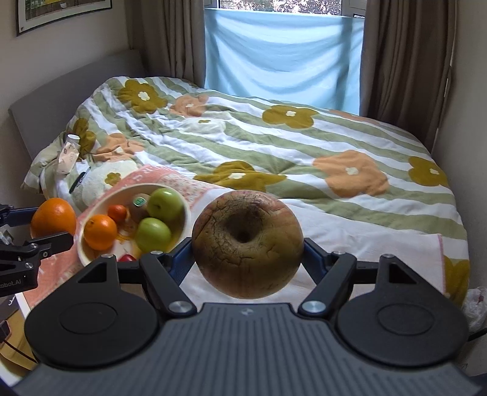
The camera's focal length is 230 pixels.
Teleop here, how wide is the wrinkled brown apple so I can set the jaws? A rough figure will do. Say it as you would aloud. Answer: six centimetres
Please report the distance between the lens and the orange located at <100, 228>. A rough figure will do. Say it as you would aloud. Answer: twenty-nine centimetres
